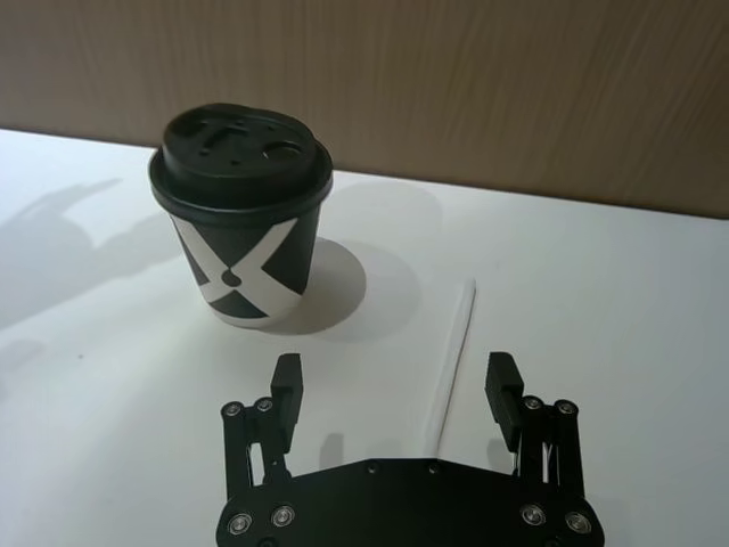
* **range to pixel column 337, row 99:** 36.5 cm
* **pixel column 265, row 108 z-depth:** 37.4 cm
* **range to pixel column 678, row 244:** 38.9 cm
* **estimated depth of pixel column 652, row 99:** 34.0 cm
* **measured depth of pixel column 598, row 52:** 32.1 cm
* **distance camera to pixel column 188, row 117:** 22.7 cm
